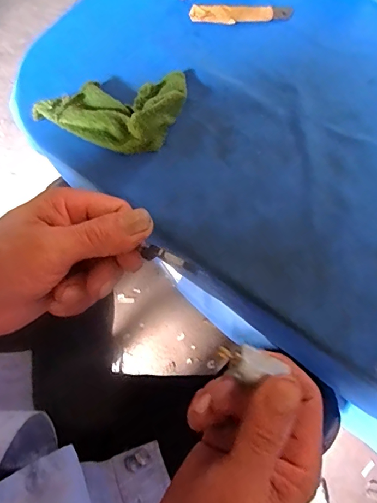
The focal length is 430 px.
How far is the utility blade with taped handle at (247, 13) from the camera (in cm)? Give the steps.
Edges: (188, 14), (290, 16)
Physical size ≈ 11.4 cm
Apparent size = √((290 − 188)² + (16 − 14)²) = 102 px
Distance = focal length × physical size ÷ apparent size = 430 × 11.4 ÷ 102 = 48.1 cm
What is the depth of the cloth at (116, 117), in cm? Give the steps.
Edges: (33, 119), (186, 100)
Physical size ≈ 14.6 cm
Apparent size = √((186 − 33)² + (119 − 100)²) = 154 px
Distance = focal length × physical size ÷ apparent size = 430 × 14.6 ÷ 154 = 40.8 cm
